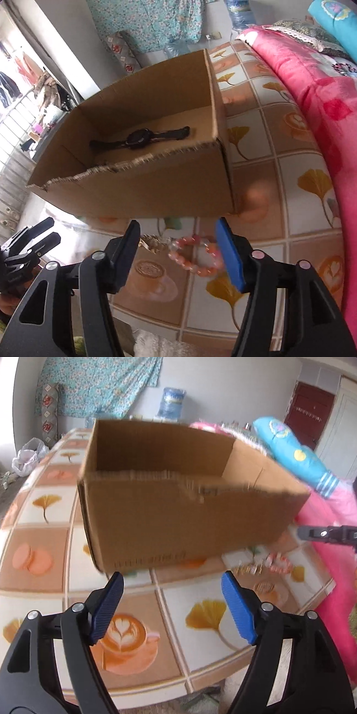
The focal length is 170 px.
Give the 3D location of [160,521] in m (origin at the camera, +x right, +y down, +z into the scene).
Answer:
(-0.013, -0.011, 0.126)

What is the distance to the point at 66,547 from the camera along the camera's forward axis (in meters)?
0.166

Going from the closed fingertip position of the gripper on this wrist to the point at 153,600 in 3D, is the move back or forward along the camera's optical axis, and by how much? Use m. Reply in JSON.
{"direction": "forward", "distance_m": 0.028}

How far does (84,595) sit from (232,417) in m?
2.636

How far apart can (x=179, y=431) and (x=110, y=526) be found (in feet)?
0.857

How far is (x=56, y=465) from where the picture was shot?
0.274m

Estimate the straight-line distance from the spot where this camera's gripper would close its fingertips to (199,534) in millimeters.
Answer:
51

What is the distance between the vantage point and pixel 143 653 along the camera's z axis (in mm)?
120

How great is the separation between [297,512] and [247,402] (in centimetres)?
258.6

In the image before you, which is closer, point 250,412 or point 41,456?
point 41,456

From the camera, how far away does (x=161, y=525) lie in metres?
0.131

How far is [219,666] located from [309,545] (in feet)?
1.046

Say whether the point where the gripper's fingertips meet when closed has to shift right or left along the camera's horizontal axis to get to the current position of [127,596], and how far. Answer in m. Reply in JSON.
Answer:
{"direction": "left", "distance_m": 0.046}

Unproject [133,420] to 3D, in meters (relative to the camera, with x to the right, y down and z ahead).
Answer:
(-0.077, -0.196, 0.235)

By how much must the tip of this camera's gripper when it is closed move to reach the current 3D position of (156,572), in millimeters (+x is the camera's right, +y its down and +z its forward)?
(-20, 7, 51)

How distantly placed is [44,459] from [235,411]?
8.217 ft

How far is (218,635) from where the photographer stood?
14.6 cm

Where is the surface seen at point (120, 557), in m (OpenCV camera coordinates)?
(-0.051, 0.020, 0.143)

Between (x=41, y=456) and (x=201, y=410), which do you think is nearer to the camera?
(x=41, y=456)

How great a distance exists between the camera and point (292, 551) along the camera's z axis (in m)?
0.269

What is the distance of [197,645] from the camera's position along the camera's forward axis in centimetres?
13.6

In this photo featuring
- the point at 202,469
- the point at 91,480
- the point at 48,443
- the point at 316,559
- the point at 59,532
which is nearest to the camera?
the point at 91,480

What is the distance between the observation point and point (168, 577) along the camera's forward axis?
182mm

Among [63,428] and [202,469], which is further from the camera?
[63,428]

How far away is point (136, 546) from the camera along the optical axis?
0.139 m

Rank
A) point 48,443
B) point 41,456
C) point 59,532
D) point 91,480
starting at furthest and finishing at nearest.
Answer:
point 48,443 → point 41,456 → point 59,532 → point 91,480

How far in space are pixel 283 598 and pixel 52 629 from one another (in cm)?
25.4
